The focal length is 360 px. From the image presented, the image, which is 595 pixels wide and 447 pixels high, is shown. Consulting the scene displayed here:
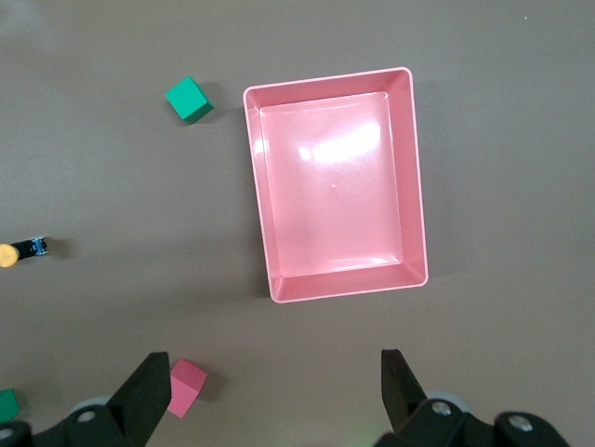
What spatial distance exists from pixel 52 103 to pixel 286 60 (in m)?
0.405

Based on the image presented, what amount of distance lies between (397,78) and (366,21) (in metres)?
0.124

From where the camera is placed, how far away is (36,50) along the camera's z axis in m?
0.594

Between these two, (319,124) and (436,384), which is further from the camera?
(436,384)

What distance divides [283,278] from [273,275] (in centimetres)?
5.8

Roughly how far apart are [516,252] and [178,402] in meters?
0.646

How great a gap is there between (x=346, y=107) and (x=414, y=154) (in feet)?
0.484

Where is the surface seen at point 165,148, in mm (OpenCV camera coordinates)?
(-229, -131, 615)

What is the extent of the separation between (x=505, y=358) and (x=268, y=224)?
0.505m

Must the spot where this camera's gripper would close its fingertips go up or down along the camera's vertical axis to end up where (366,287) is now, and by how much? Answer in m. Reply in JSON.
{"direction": "down", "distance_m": 0.039}

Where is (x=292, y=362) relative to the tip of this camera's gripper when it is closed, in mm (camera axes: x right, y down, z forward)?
(-3, 197, 506)

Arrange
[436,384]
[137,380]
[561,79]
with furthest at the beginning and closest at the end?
[436,384] → [561,79] → [137,380]

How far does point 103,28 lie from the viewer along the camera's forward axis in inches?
23.13

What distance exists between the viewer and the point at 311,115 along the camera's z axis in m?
0.604

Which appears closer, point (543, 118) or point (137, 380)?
point (137, 380)

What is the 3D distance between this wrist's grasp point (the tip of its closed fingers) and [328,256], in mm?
480

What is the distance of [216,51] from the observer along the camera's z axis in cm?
59.1

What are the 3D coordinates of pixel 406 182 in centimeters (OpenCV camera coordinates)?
(17.1, -6.7, 57.3)

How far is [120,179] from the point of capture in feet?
2.046

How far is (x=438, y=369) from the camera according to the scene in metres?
0.668

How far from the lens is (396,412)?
0.126 metres

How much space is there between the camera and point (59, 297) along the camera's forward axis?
2.153ft

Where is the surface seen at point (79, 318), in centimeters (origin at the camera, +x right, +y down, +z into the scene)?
(-40.9, 17.2, 66.2)

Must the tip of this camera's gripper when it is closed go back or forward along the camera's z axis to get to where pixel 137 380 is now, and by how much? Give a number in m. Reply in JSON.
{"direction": "back", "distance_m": 0.040}

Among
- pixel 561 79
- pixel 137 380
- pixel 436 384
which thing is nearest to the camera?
pixel 137 380

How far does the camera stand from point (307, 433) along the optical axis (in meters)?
0.691
